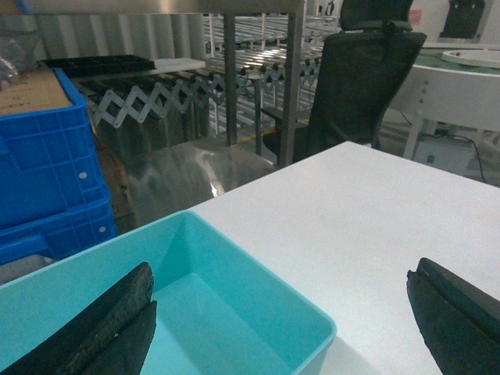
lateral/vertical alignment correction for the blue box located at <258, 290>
0.7cm left, 18.1cm down
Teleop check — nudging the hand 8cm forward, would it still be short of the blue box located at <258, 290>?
Yes
